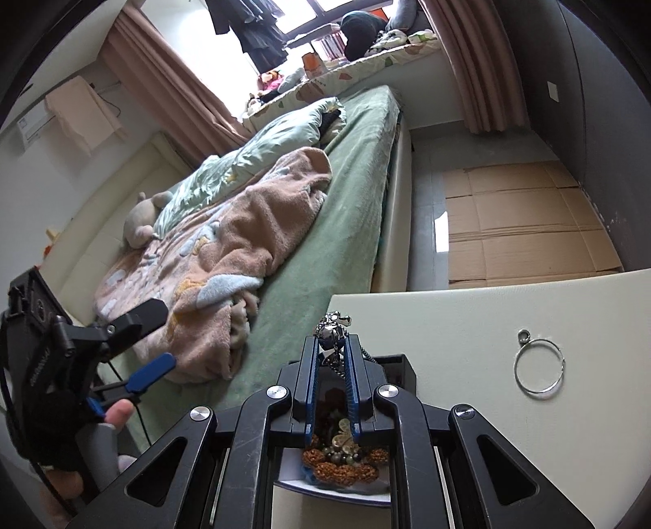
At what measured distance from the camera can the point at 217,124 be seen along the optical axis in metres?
1.471

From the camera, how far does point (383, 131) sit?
2.283 ft

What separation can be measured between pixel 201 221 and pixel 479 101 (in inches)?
56.64

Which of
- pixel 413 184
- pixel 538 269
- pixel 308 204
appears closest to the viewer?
pixel 308 204

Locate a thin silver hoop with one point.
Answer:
(539, 368)

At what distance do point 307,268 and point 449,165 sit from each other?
111.5 cm

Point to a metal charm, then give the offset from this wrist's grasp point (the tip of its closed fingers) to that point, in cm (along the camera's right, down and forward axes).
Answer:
(335, 324), offset (0.2, -1.3, 0.3)

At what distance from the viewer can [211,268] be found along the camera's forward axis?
0.405 metres

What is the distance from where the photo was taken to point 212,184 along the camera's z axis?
0.937 metres

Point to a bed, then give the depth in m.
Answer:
[358,195], 0.466 m

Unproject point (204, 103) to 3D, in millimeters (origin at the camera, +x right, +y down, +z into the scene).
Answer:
(-943, -1330, 1359)

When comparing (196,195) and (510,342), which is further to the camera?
(196,195)

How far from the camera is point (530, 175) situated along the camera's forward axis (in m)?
0.776

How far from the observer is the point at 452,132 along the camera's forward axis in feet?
3.999

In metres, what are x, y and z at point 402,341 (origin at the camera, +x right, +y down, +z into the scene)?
(0.072, 0.061, 0.237)

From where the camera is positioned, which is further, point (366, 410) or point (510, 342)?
point (510, 342)

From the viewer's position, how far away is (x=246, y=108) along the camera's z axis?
168.3 centimetres

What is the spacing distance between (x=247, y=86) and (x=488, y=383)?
2539 mm

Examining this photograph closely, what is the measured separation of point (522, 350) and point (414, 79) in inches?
60.15

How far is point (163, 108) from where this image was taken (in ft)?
4.397
